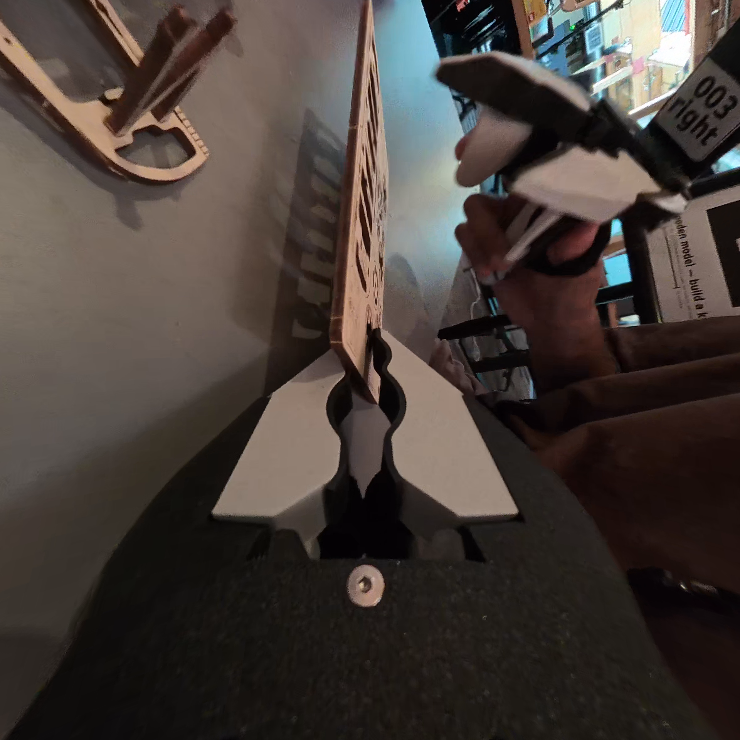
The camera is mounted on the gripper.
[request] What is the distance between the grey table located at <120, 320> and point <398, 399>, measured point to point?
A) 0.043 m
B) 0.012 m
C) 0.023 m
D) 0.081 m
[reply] D
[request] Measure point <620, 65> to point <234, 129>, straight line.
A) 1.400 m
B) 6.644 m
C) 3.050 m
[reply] B
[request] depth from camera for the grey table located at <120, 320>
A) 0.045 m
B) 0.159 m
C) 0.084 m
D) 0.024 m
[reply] C
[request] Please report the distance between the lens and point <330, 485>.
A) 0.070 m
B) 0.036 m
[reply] A
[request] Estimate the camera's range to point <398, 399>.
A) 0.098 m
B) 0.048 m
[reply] A
